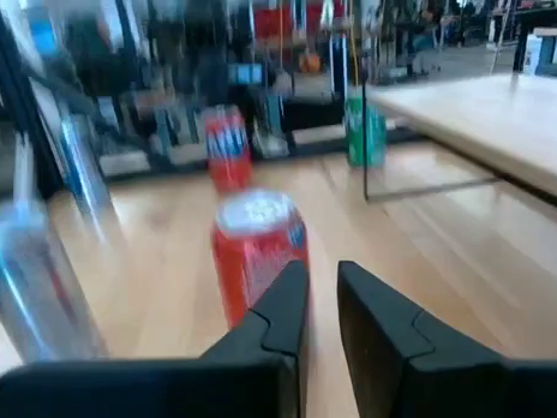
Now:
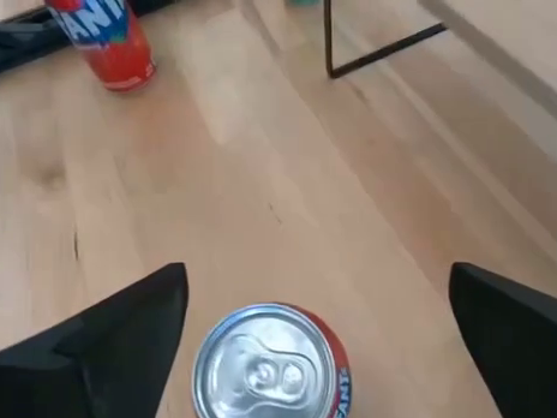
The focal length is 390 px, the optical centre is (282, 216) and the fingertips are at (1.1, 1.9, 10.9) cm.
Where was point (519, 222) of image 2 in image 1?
[487, 282]
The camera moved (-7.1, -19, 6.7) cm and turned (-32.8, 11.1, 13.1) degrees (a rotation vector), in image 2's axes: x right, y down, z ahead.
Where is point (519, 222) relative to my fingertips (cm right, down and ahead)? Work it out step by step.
Same point in image 1: (487, 282)
Lens distortion: small
With the camera's turn undone = (487, 282) rotated by (32.8, -11.1, -13.1) degrees = (396, 11)
Parallax in y = 11 − 222 = -211 px
Pixels from centre = 11 − 216 = -205 px
Depth = (focal length × move down − pixels from centre × move ahead) ÷ parallax = (390 × (-19) − (-205) × 6.7) ÷ (-211) = (-7410 − (-1373.5)) ÷ (-211) = -6036.5 ÷ (-211) = 28.6 cm
Right of the camera ≈ 17.6 cm
Down from the camera ≈ 0.5 cm
Offset = (right, down, depth) − fingertips = (17.6, 0.5, 28.6) − (1.1, 1.9, 10.9) = (16.5, -1.4, 17.7) cm
Would the fingertips close on that exact spot? no
